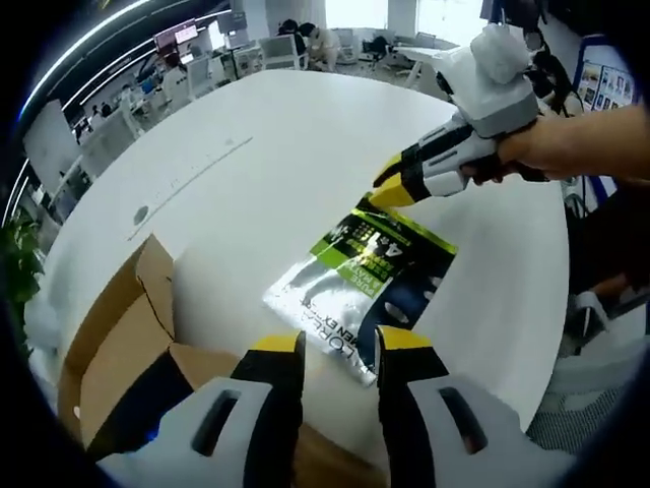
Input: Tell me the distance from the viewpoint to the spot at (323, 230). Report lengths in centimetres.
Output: Approx. 22.1 centimetres.
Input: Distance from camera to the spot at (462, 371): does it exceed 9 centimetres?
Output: Yep.
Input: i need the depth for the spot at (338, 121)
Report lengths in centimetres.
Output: Approx. 35.5 centimetres.
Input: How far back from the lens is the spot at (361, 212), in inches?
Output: Approx. 9.1 inches.
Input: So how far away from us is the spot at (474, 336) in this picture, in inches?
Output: Approx. 5.9 inches.
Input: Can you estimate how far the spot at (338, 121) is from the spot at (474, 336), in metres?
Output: Approx. 0.382 metres.
